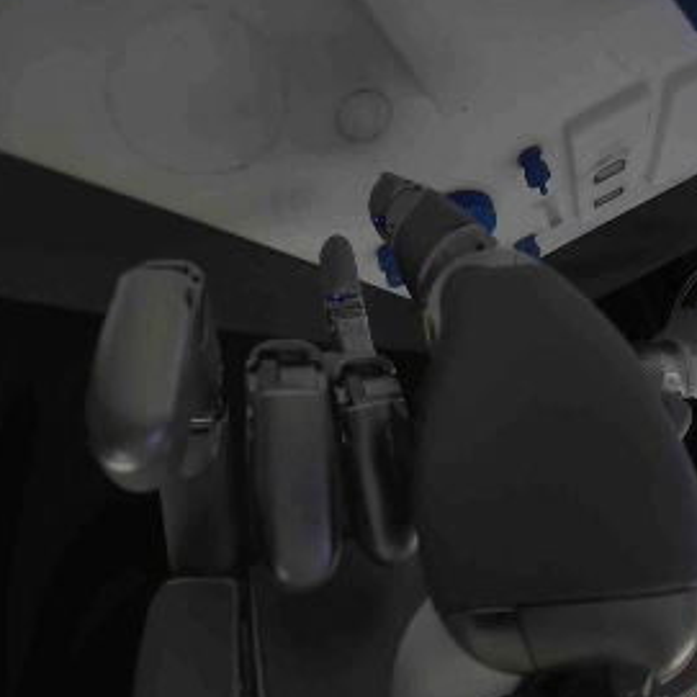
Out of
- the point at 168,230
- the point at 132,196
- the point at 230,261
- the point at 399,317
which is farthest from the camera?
the point at 399,317

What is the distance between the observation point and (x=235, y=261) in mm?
201

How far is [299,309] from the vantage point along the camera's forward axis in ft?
0.931

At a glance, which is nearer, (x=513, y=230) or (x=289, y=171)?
(x=289, y=171)

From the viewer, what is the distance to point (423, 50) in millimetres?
92

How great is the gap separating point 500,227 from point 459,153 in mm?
95

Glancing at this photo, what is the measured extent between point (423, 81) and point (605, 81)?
0.319 feet

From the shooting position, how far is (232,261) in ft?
0.651

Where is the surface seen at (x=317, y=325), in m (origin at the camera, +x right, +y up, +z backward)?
(-0.029, 0.017, -0.326)

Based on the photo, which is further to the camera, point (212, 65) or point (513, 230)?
point (513, 230)

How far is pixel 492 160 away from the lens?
0.160 metres

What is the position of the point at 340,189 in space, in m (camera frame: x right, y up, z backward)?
(-0.005, 0.061, -0.161)

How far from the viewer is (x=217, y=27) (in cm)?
8.2

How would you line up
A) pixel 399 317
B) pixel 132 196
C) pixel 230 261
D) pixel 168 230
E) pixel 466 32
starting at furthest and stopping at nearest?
pixel 399 317, pixel 230 261, pixel 168 230, pixel 132 196, pixel 466 32

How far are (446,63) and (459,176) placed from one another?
0.249ft

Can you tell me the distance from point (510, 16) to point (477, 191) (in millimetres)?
107

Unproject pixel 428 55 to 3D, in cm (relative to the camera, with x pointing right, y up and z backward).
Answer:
(2.3, 7.7, -9.4)

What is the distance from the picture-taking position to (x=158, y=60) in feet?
0.282

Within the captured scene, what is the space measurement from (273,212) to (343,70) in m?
0.073

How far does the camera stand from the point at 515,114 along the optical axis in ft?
0.426

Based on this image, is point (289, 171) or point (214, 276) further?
point (214, 276)

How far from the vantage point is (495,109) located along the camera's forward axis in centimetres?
12.6
